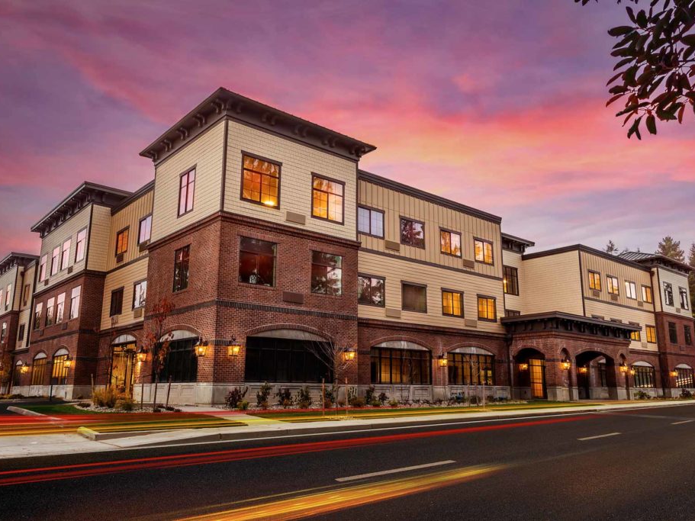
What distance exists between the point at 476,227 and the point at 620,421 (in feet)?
67.8

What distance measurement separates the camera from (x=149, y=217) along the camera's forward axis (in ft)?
107

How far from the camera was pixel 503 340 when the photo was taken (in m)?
38.3

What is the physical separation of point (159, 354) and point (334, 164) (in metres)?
13.6

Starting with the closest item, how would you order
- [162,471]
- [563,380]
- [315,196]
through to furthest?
[162,471] → [315,196] → [563,380]

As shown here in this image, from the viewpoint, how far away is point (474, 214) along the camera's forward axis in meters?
38.2

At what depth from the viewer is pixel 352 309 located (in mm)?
27908

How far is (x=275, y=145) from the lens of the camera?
26372 millimetres

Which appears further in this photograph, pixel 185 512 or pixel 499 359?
pixel 499 359

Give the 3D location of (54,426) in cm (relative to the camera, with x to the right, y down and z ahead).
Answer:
(-852, 481, 1531)

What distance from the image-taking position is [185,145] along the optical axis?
2769cm

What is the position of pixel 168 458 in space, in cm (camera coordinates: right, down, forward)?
(-331, 364, 972)

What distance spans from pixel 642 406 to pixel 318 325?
19800mm

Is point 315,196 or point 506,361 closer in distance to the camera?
point 315,196

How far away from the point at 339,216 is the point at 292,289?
5.28 meters

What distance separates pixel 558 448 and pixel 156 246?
23.2 m

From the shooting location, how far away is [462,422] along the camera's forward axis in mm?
18240

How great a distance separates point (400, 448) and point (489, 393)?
26667 mm

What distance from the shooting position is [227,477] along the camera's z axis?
785cm

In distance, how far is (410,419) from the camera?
18278 millimetres

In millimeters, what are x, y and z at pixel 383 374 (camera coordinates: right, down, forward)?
(2042, 6523, 30121)

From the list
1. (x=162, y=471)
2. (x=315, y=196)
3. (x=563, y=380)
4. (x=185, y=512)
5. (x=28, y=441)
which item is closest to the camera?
(x=185, y=512)

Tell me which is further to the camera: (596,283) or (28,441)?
(596,283)
